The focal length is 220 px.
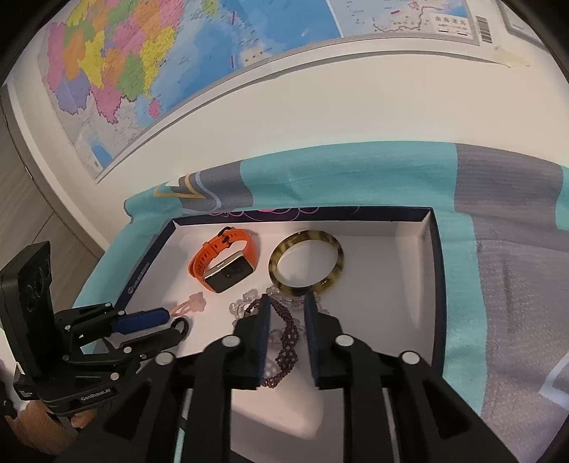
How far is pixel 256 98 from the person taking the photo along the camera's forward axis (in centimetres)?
20.0

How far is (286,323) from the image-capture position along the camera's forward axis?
13.9 centimetres

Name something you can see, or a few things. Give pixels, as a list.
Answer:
- colourful wall map [185,64]
- wood-grain door [25,199]
- purple beaded bracelet [284,335]

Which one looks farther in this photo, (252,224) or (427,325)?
(252,224)

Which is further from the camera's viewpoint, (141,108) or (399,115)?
(141,108)

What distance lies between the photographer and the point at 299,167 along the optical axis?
0.767 feet

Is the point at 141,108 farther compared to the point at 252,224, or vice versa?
the point at 141,108

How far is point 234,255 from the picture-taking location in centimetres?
17.8

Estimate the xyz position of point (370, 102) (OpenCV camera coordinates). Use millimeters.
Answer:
(81, -138, 165)

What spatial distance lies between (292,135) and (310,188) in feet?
0.215

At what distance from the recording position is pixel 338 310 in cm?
14.2

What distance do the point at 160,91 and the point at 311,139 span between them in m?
0.229

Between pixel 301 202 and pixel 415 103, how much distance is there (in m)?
0.175

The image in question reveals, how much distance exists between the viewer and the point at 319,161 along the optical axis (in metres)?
0.221

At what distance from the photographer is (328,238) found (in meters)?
0.179

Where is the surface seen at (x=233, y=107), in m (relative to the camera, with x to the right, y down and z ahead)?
(-0.062, -0.165, 0.216)

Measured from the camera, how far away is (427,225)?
0.138 meters

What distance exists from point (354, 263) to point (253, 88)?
208 millimetres
